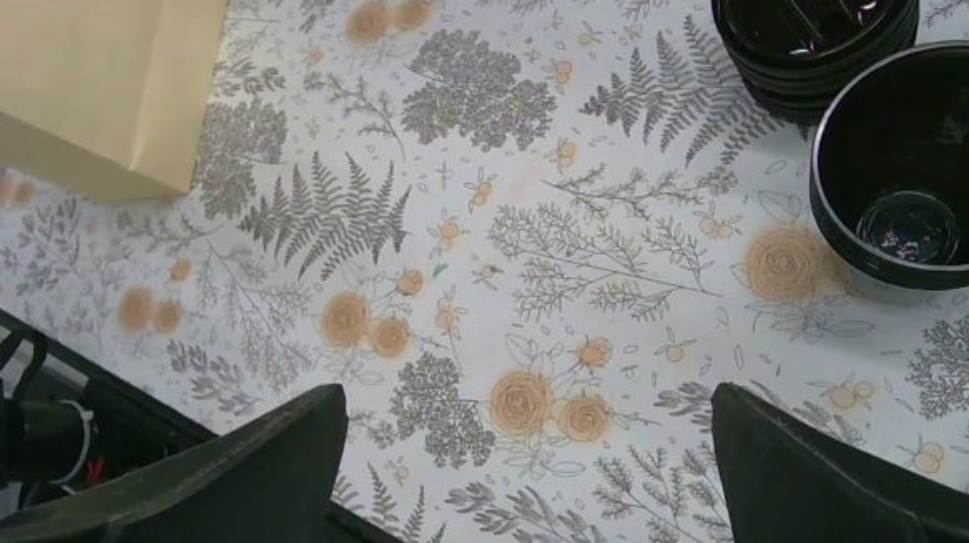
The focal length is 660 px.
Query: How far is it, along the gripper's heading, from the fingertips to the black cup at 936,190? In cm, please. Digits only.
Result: 16.5
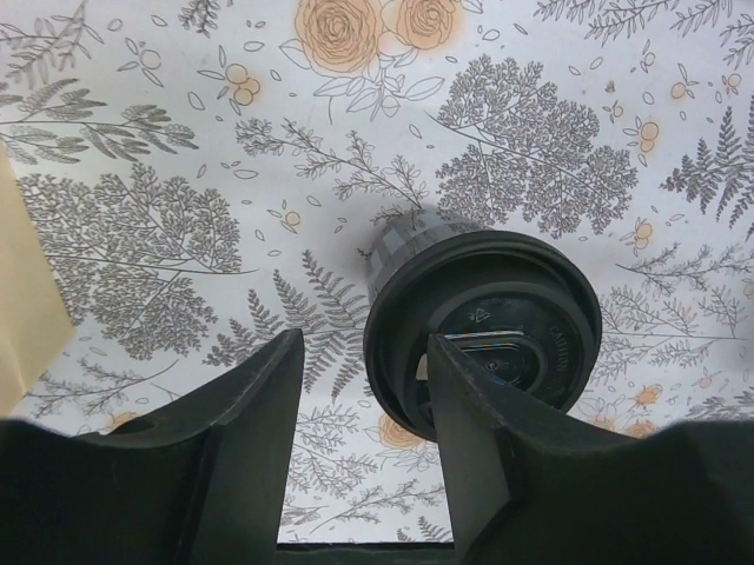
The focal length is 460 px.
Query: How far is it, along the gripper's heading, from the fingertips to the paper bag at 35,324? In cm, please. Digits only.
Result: 4.0
